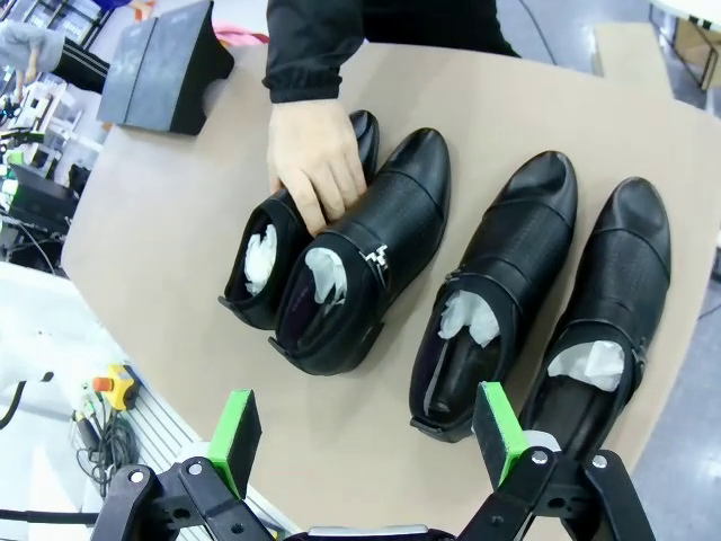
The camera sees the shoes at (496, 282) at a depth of 28.4 centimeters.
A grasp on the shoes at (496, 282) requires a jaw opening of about 7.1 centimeters.
